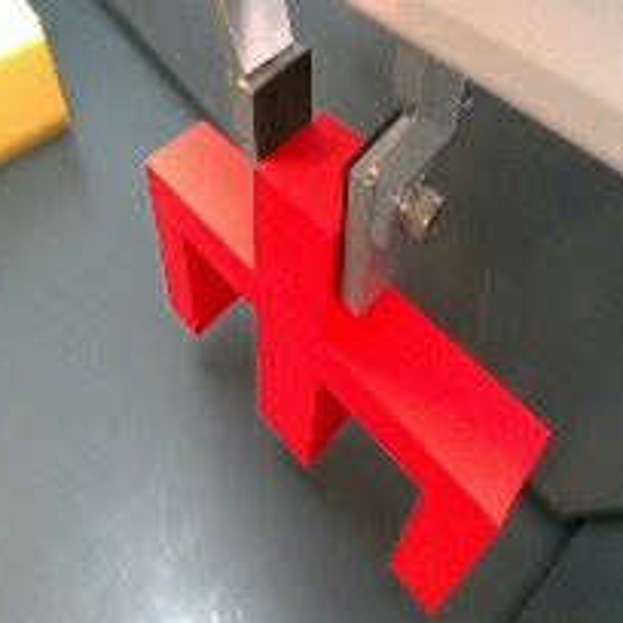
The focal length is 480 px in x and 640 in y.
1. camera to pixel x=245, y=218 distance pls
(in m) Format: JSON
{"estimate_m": 0.176}
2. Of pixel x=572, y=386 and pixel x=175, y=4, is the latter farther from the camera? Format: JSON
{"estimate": true}
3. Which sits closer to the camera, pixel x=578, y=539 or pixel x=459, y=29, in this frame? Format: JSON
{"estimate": "pixel x=459, y=29"}
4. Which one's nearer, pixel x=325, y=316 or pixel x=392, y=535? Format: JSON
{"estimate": "pixel x=325, y=316"}
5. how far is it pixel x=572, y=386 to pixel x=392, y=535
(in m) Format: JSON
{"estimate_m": 0.096}
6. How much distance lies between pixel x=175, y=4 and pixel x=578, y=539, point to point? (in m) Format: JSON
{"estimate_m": 0.363}
